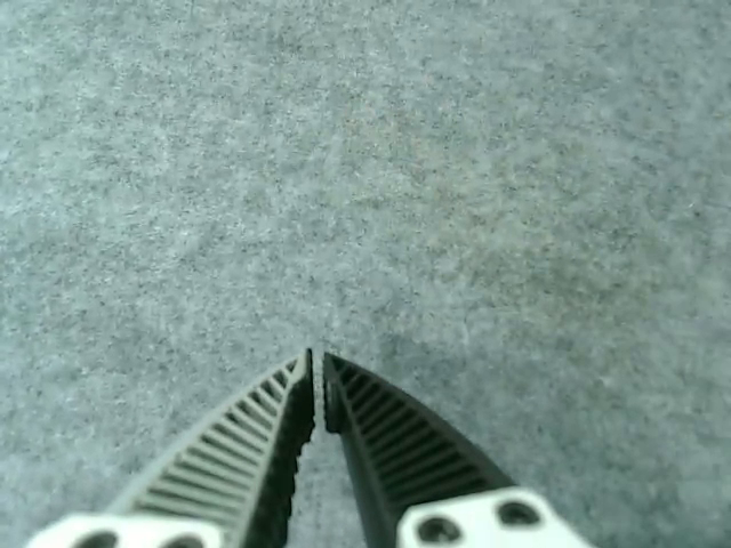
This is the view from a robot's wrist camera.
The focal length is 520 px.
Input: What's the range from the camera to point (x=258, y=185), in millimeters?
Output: 195
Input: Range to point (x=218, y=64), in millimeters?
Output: 209
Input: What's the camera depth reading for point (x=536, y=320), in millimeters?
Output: 179
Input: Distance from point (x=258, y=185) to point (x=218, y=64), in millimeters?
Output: 55
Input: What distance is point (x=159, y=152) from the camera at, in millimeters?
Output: 199
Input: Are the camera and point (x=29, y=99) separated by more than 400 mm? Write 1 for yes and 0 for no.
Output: 0
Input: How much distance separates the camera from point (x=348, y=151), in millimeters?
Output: 198
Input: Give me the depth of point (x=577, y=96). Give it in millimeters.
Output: 202
